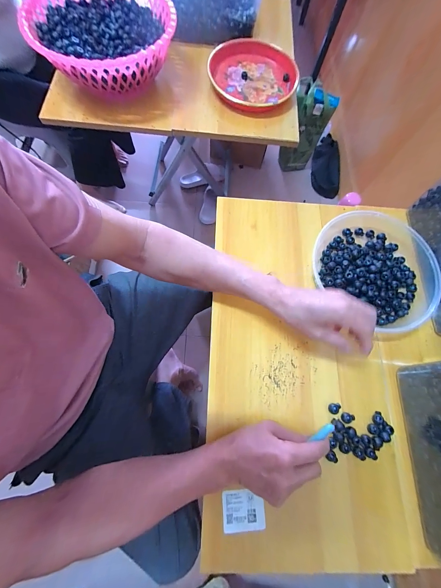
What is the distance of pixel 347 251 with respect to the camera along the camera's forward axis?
435 millimetres

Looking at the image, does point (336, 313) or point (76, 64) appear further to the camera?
point (76, 64)

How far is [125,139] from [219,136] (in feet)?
1.886

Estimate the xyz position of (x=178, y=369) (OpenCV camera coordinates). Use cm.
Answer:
(-13.0, 23.6, 70.3)

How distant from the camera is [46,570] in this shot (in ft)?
0.822

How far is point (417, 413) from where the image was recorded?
345mm

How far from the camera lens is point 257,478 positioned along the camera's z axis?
0.287 metres

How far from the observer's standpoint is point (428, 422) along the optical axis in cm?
32.4

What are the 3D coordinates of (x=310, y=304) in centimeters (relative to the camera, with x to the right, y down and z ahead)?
(11.9, 1.4, 30.1)

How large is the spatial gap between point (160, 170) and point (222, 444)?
3.894ft

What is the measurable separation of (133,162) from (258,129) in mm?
793

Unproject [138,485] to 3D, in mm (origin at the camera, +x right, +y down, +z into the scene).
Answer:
(-108, 252, 298)

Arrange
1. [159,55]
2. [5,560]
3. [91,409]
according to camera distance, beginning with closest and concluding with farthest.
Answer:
[5,560] → [91,409] → [159,55]

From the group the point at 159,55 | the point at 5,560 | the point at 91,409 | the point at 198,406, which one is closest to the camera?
the point at 5,560

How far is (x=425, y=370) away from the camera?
33.6cm

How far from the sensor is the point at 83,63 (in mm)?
428

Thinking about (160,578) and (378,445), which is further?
(160,578)

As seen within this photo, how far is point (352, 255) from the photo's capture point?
428 mm

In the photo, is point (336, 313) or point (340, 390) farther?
point (340, 390)

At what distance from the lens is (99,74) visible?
0.446 m

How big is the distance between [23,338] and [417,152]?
6.385ft

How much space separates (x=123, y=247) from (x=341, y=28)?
158.7 centimetres

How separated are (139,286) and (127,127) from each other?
0.369 m
